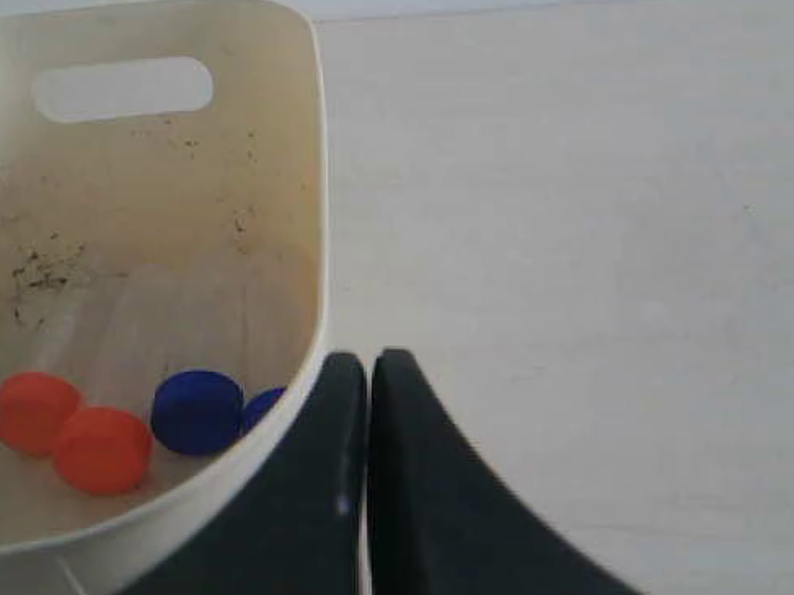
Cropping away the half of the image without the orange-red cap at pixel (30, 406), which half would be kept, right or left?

Left

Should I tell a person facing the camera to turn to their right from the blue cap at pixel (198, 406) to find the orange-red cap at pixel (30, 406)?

Yes

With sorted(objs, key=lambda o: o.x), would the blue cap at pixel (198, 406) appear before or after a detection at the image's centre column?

Before

